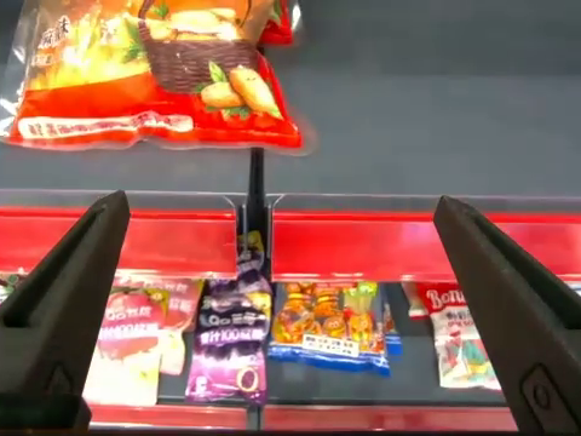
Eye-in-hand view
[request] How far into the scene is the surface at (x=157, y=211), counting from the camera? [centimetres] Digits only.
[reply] 18.5
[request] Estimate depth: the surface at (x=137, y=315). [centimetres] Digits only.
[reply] 50.4
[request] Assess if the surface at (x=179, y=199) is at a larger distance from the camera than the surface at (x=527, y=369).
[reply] Yes
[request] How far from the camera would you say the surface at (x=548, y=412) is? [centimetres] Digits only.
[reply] 8.7
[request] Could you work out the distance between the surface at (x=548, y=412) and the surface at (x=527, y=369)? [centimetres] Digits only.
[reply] 0.9
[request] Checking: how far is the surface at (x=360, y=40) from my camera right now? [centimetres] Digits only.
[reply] 29.8
